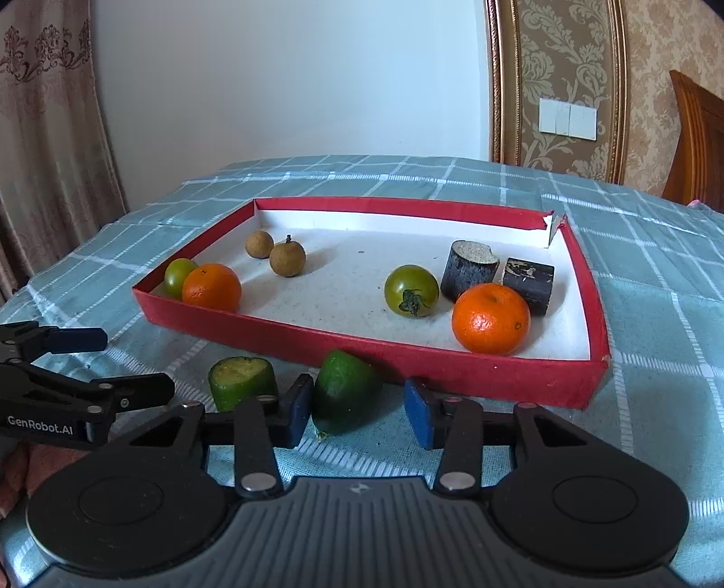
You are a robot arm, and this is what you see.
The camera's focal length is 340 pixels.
How much distance separates the camera from the point at 196,245? Use m. A rough figure will do.
It's 0.29 m away.
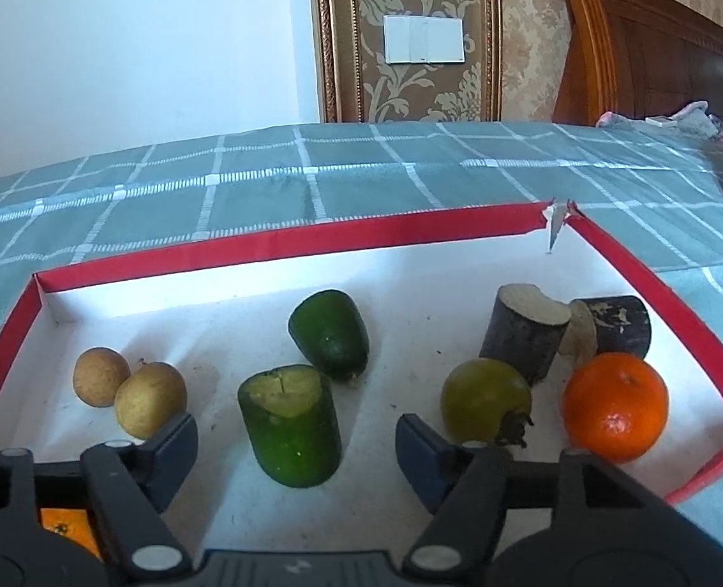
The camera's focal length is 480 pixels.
How much distance separates the camera from the point at 574,316? Use m. A rough figure will do.
It's 0.20 m away.
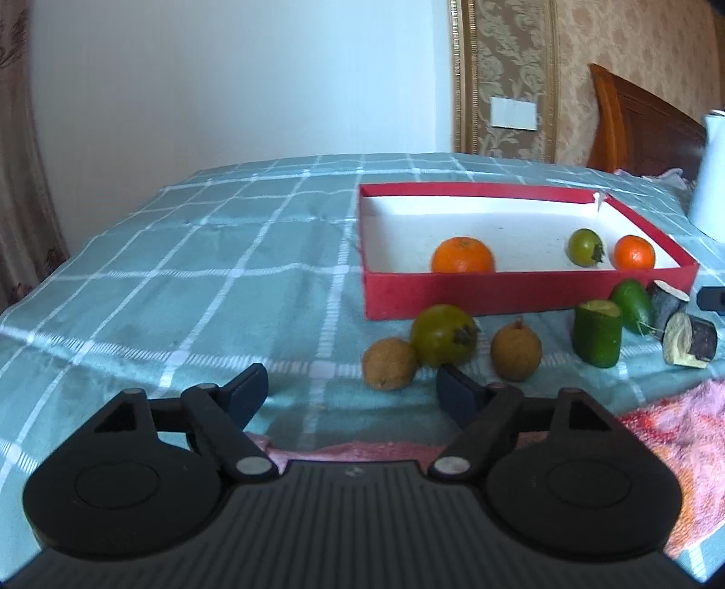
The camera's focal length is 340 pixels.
How much distance separates the camera from the point at 521,175? Use m. A rough figure will do.
It's 0.53 m away.
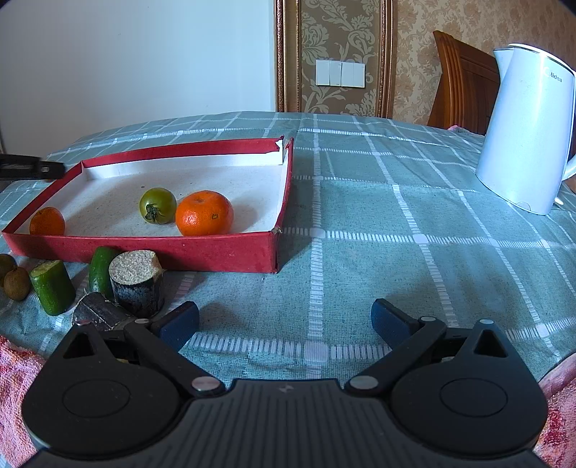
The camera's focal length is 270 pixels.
How much distance separates the camera from the point at 478,315? Use m. A rough figure will do.
It's 0.15 m away.
